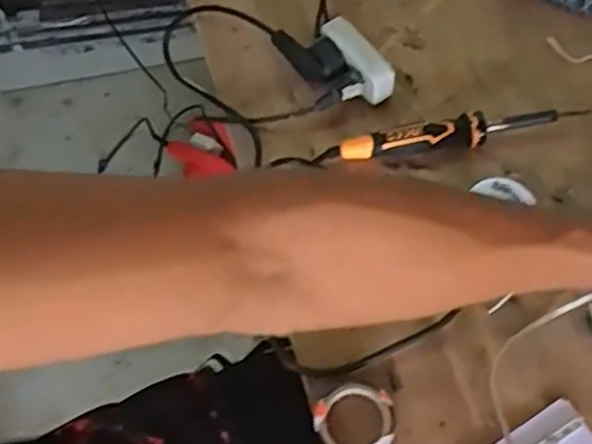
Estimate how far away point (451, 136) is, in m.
0.585
